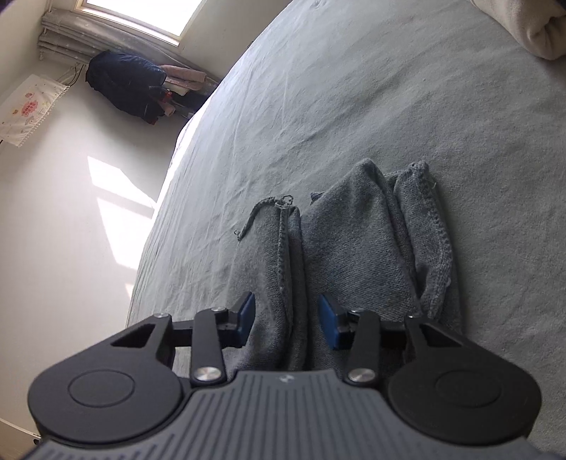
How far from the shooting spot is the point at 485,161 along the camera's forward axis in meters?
0.14

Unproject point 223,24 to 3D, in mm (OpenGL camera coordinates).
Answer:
(-541, 1819, -1681)

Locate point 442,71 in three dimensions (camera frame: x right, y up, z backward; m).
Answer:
(0.159, 0.167, -0.195)

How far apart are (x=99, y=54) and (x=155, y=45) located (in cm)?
58.5

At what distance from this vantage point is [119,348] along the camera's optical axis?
6.1 cm

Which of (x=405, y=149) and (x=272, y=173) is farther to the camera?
(x=272, y=173)

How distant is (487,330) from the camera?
0.367 feet

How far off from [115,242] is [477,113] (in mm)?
2028

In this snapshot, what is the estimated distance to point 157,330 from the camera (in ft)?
0.25

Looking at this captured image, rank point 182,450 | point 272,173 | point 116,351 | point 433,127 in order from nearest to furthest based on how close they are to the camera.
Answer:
point 182,450 → point 116,351 → point 433,127 → point 272,173

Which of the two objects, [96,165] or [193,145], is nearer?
[193,145]

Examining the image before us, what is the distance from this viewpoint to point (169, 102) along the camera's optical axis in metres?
2.06

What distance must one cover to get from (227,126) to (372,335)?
0.80 metres

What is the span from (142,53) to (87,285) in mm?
2072

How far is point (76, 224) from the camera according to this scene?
1435 mm

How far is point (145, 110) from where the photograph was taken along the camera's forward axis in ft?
6.52

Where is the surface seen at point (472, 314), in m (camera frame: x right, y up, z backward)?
(0.112, -0.047, -0.124)

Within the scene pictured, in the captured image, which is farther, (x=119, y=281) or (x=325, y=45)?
(x=119, y=281)

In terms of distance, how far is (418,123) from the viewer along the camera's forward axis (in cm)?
20.4

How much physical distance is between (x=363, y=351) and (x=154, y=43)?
280.2 cm

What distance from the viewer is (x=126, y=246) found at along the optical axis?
167.1 cm

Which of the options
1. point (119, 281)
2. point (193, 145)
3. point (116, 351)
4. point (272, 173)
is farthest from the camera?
point (119, 281)

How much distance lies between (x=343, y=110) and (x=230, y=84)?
0.99m
